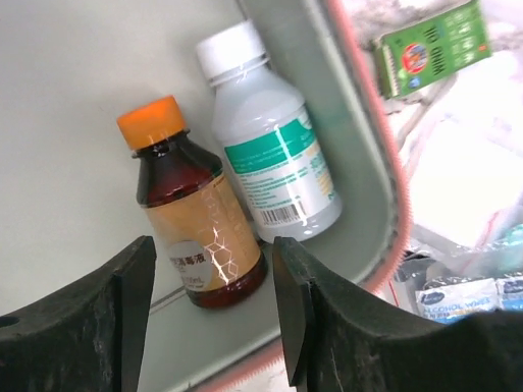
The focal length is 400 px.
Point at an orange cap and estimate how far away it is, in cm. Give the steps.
Position in the image: (154, 121)
Edges: (123, 135), (180, 111)
Size in the image = √((180 − 123)² + (135 − 111)²) = 62 px
Physical size ≈ 2.7 cm
Depth = focal length × physical size ÷ size in the image = 400 × 2.7 ÷ 62 = 17.4 cm
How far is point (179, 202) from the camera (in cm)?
17.4
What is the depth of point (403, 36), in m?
0.205
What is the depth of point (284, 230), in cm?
18.8
